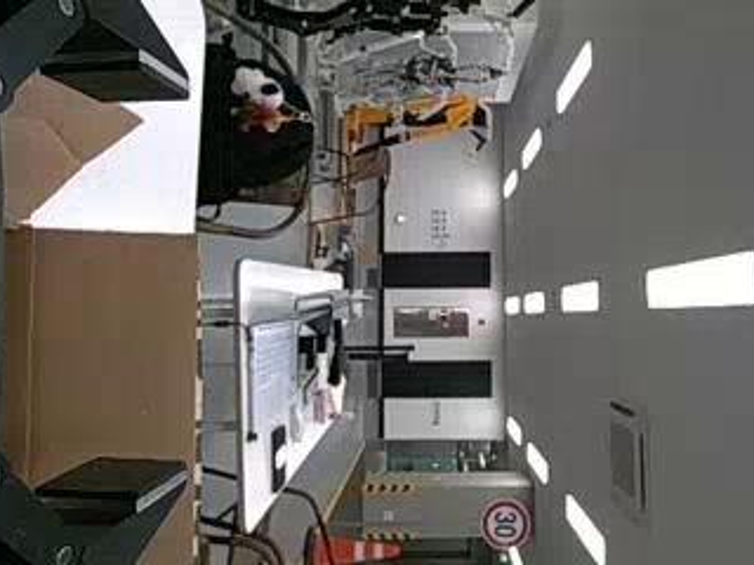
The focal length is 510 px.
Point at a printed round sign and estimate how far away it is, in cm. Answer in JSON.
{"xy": [505, 523], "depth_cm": 466.2}
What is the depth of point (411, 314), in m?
9.196
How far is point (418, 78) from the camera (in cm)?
386.8
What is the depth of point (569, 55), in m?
5.842
